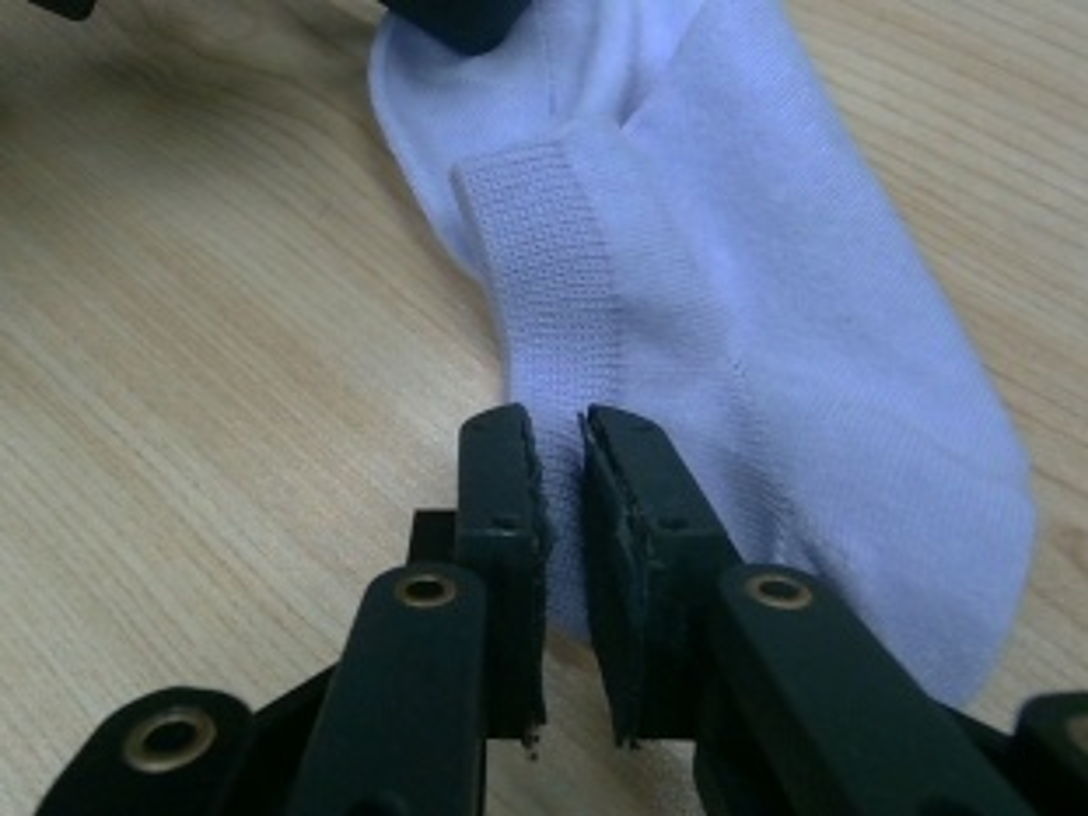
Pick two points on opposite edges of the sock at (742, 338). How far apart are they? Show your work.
Physical size ≈ 5.6 cm
Opposite edges: (531, 411), (928, 274)
Size in the image = √((928 - 531)² + (411 - 274)²) = 420 px
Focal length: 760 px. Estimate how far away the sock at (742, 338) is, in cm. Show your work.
Depth = focal length · physical size / size in the image = 760 · 5.6 / 420 = 10.1 cm
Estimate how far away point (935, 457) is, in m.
0.083
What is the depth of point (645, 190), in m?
0.112
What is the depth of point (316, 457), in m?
0.120
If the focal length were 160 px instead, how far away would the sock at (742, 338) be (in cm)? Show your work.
Depth = focal length · physical size / size in the image = 160 · 5.6 / 420 = 2.1 cm
